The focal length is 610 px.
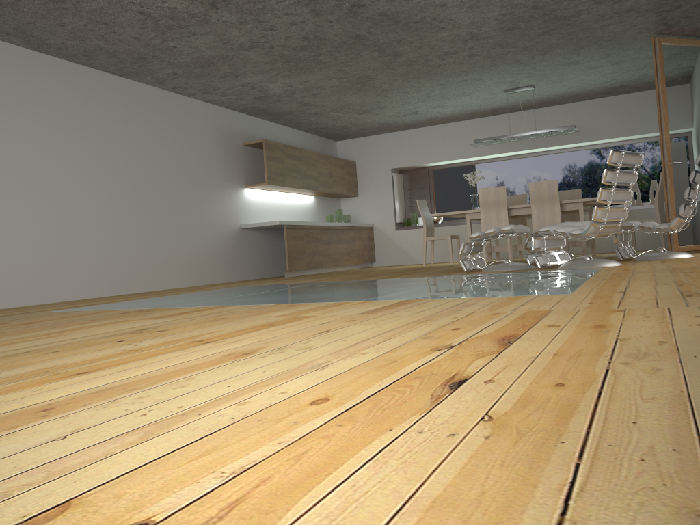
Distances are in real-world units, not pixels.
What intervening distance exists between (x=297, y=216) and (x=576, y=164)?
4.77 metres

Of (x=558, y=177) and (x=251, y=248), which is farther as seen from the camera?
(x=558, y=177)

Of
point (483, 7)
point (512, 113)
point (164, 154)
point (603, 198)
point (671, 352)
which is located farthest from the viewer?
point (512, 113)

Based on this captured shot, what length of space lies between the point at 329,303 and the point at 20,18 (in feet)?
12.8

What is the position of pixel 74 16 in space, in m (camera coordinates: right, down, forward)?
(-2.34, -1.94, 5.15)

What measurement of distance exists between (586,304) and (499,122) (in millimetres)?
8413

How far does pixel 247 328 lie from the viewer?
239 cm

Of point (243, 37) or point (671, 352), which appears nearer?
point (671, 352)

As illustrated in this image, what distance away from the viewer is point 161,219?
726cm

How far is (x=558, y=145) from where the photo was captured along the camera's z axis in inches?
390

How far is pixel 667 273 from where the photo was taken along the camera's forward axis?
151 inches

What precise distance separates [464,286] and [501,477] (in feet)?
10.8

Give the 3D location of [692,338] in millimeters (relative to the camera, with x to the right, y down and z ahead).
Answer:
(833, 228, 1472)

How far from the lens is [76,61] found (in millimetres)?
6260

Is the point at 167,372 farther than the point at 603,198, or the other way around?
the point at 603,198

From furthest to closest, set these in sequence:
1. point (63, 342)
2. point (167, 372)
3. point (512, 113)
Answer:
1. point (512, 113)
2. point (63, 342)
3. point (167, 372)

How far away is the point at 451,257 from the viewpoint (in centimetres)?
888

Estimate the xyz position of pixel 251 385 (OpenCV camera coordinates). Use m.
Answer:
(-0.21, 0.30, 1.28)

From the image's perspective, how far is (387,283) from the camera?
5.04 m

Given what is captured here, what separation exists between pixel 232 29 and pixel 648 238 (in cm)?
704

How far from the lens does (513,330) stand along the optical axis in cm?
181

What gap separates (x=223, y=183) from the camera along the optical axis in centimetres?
840

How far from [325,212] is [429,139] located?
7.50ft
